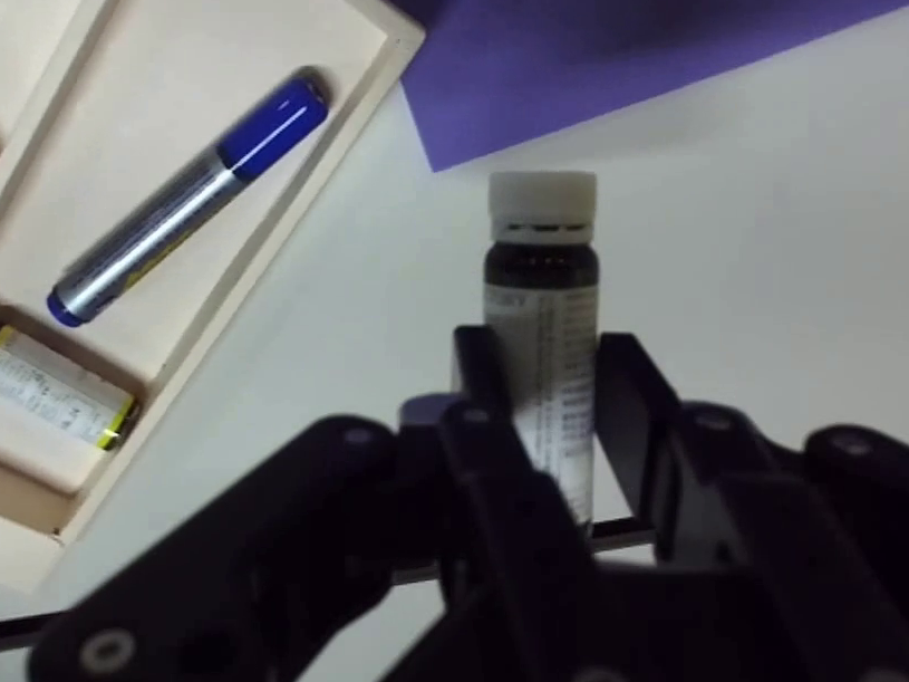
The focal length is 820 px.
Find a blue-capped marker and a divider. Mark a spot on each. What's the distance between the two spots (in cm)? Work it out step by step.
Blue-capped marker: pixel (186, 200), depth: about 28.5 cm
Divider: pixel (16, 167), depth: about 27.6 cm
Difference across the image: about 5.6 cm
Depth difference = 28.5 - 27.6 = 0.9 cm
Total distance = sqrt(difference across the image^2 + depth difference^2) = sqrt(5.6^2 + 0.9^2) = 5.7 cm
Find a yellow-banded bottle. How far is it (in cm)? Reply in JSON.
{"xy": [48, 386], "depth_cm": 30.9}
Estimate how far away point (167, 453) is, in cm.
35.4
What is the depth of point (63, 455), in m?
0.348
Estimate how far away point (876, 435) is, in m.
0.122
